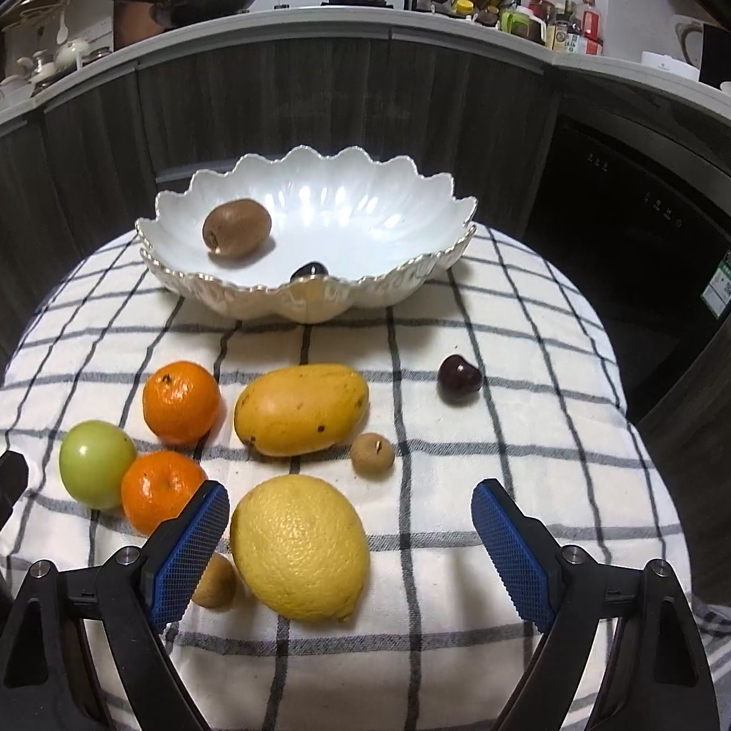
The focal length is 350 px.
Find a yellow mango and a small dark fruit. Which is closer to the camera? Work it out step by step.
Yellow mango: at (302, 409), depth ≈ 16.8 cm
Small dark fruit: at (457, 377), depth ≈ 20.2 cm
Depths: 16.8 < 20.2
Answer: yellow mango
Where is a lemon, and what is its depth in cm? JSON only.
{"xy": [298, 539], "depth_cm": 11.1}
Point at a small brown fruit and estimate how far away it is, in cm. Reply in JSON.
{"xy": [236, 226], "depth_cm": 25.9}
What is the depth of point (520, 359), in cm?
23.9
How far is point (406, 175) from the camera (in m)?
0.318
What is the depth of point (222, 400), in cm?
20.8
